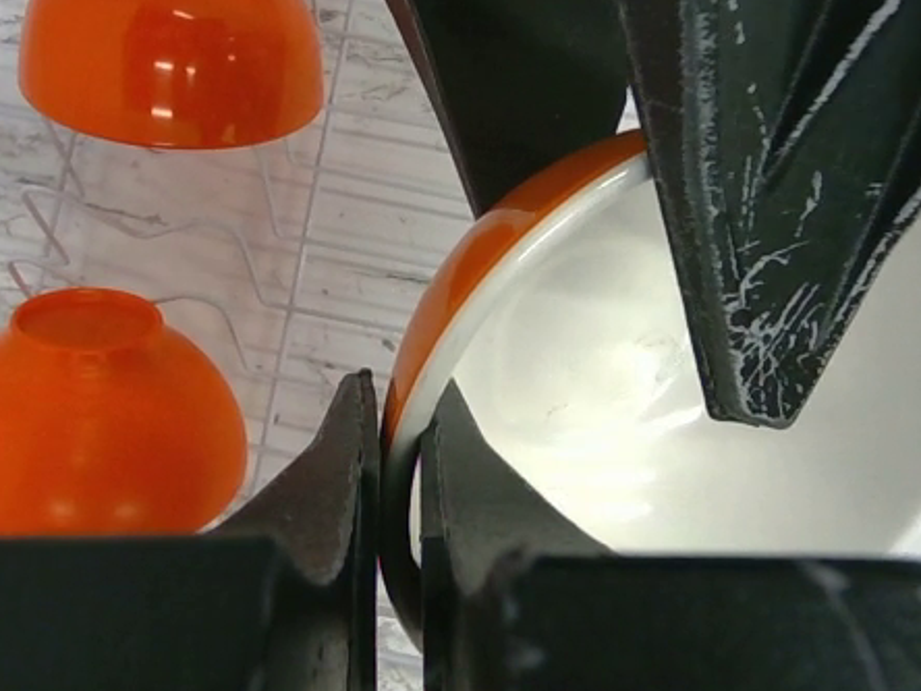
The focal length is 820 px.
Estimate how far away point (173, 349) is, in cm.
27.4
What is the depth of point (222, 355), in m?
0.37
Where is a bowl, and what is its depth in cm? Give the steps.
Location: (169, 38)
Endpoints: (25, 25), (314, 25)
Apparent size = 314 − 25 = 289 px
Actual size ≈ 9.7 cm
Depth = focal length × actual size / apparent size = 820 × 9.7 / 289 = 27.5 cm
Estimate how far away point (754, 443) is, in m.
0.17
